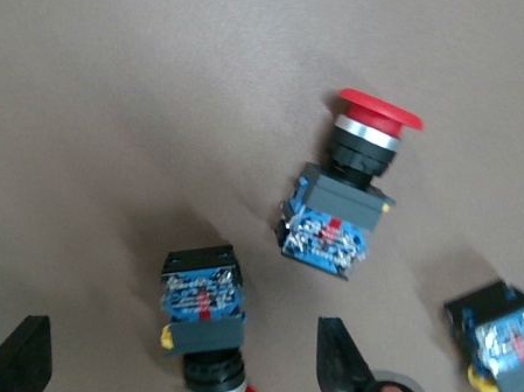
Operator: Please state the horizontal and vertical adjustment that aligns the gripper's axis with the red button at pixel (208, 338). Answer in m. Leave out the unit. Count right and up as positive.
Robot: [0.008, -0.022]
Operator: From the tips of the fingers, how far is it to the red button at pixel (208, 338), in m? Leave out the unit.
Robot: 0.041
